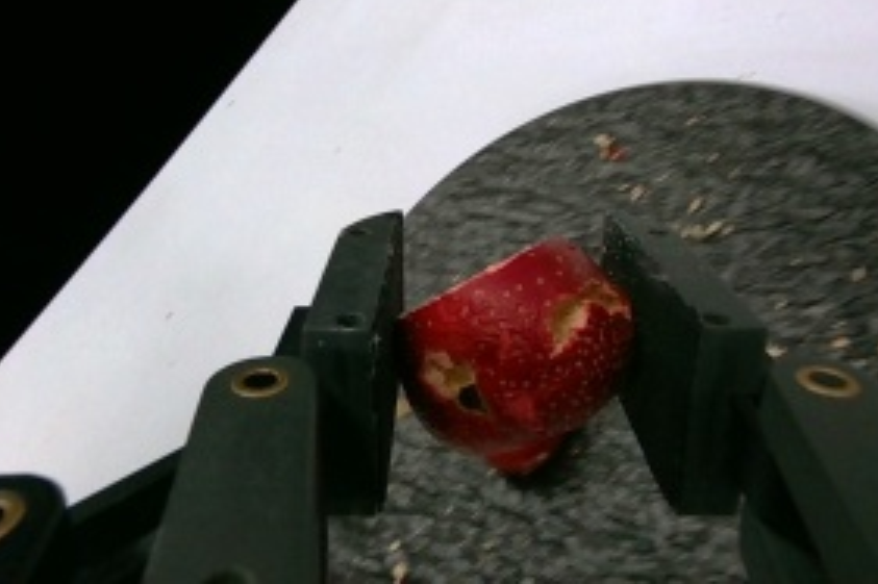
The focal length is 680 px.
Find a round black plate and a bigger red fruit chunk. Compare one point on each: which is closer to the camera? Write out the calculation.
Round black plate: at (817, 213), depth: about 18.9 cm
Bigger red fruit chunk: at (517, 341), depth: about 7.9 cm
Comparison: 7.9 < 18.9
Closer to the camera: bigger red fruit chunk
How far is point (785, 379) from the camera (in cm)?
6.5
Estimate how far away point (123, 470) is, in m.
0.33
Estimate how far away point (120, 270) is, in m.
0.46
